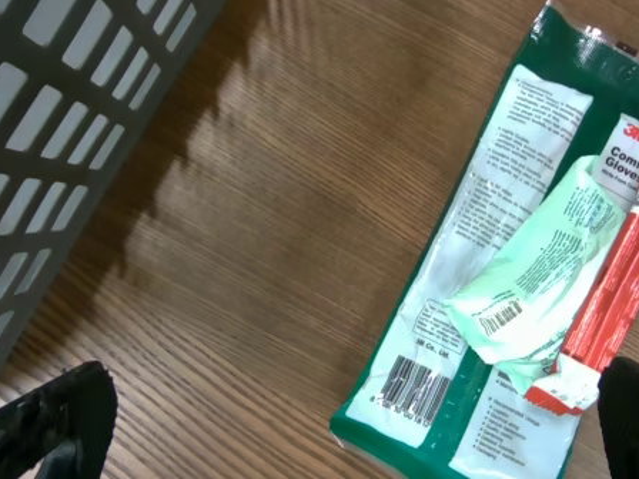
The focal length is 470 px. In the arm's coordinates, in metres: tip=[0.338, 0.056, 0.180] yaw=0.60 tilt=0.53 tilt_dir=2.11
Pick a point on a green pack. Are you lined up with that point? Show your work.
Green pack: at (434, 415)
Spot straight below the gripper: (345, 301)
Error right in the picture ~ 0.052 m
Error up in the picture ~ -0.065 m
Picture right, in the arm's axes = (cos(yaw), sin(yaw)) = (cos(0.60), sin(0.60)) = (0.825, 0.565)
Picture up, in the arm's axes = (-sin(yaw), cos(yaw)) = (-0.565, 0.825)
Move = error right * picture right + error up * picture up = 0.052 * (0.825, 0.565) + (-0.065) * (-0.565, 0.825) = (0.080, -0.024) m
Goal = tip + move = (0.338, 0.056) + (0.080, -0.024) = (0.418, 0.032) m
Length of the move = sqrt(0.080**2 + (-0.024)**2) = 0.084 m
Lined up (within 0.02 m)? 0.084 >= 0.02, so no
